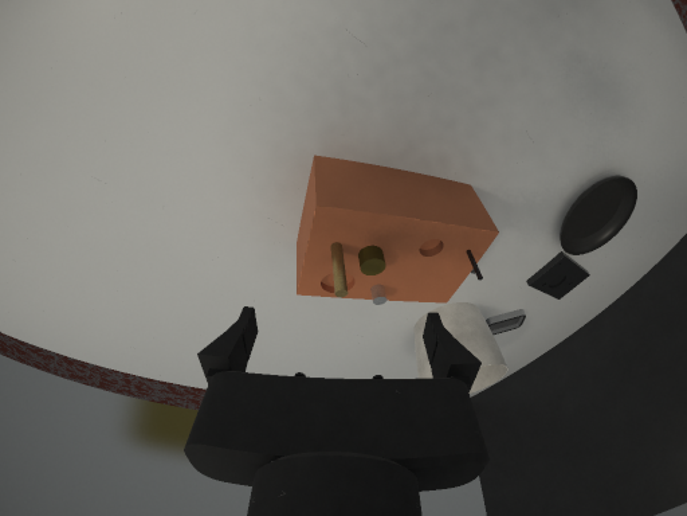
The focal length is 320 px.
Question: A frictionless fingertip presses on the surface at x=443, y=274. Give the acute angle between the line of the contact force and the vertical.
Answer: 0 deg

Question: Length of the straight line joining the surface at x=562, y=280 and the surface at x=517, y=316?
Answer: 0.118 meters

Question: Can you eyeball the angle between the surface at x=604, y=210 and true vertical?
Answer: 90 deg

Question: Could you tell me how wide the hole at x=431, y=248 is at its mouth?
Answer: 0.024 meters

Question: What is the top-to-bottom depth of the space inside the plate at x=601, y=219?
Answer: 0.018 meters

